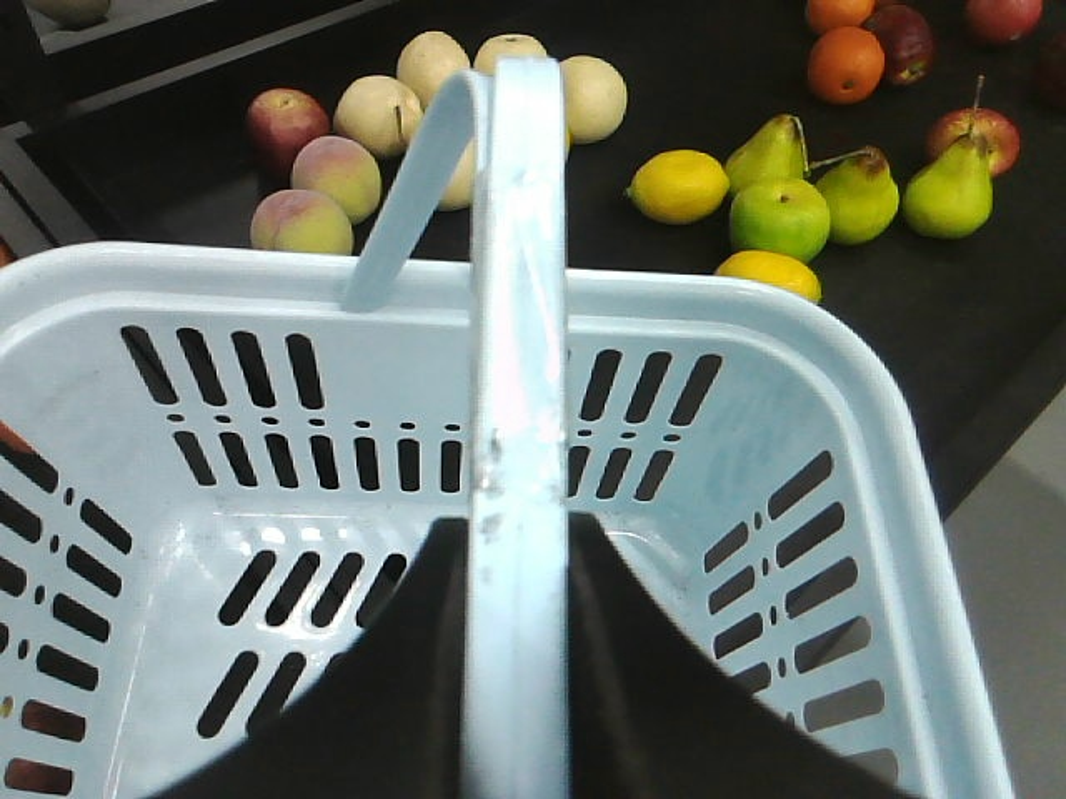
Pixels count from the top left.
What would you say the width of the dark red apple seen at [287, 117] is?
About 7.3 cm
